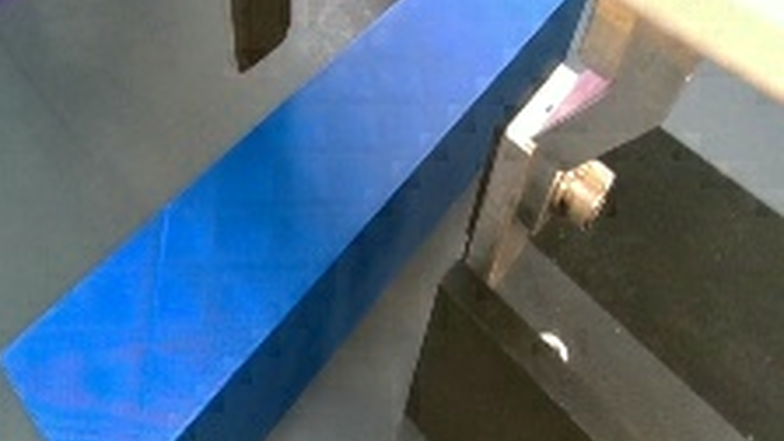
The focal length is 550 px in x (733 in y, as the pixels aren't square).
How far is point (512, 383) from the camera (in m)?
0.106
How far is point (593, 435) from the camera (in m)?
0.096
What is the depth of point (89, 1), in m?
0.224
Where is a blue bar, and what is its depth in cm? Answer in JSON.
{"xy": [162, 372], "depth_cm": 11.0}
